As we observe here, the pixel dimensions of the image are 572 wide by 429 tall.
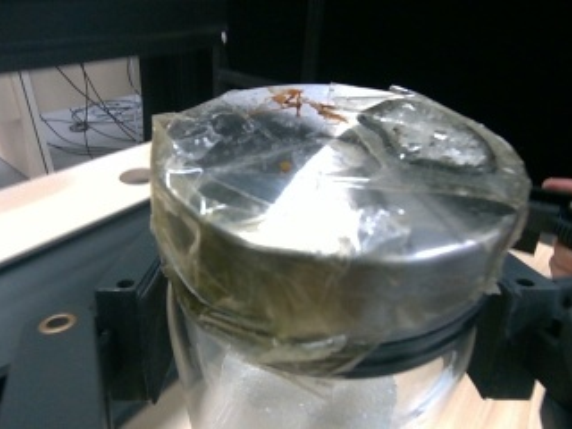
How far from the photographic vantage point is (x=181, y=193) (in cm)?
5.2

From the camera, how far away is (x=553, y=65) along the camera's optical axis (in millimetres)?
675

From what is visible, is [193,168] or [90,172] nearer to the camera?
[193,168]

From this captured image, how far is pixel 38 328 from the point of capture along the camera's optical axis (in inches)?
2.54

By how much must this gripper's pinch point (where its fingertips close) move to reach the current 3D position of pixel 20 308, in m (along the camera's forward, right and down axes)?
(0.206, -0.231, 0.072)

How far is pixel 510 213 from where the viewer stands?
0.053m

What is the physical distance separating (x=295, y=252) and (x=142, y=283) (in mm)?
40

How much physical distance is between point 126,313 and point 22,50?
270mm

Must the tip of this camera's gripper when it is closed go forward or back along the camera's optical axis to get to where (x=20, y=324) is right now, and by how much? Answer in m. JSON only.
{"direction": "forward", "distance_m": 0.193}

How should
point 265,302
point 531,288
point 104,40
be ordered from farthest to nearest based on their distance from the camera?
point 104,40, point 531,288, point 265,302

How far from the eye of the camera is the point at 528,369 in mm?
75

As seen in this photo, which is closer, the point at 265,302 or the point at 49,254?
the point at 265,302

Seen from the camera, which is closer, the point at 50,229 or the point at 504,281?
the point at 504,281

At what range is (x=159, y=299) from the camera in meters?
0.078

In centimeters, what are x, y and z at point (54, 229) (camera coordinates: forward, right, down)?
(42.0, -25.6, 1.7)

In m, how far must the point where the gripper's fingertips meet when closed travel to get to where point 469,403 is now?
0.250

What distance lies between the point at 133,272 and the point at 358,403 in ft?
0.153

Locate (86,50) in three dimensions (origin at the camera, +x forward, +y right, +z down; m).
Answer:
(0.280, -0.147, -0.121)

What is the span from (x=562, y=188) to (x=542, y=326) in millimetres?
298

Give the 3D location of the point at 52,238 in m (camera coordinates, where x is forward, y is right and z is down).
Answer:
(0.391, -0.240, 0.025)

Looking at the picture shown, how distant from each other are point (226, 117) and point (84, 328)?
4.4 cm

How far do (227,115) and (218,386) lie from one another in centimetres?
4.9

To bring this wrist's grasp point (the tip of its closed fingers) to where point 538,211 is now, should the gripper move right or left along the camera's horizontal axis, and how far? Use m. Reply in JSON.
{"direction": "right", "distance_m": 0.185}

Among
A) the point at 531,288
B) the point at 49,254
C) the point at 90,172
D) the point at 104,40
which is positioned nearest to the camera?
the point at 531,288

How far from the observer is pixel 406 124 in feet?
0.235

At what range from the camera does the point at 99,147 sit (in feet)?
6.364

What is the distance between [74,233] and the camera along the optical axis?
0.400 metres
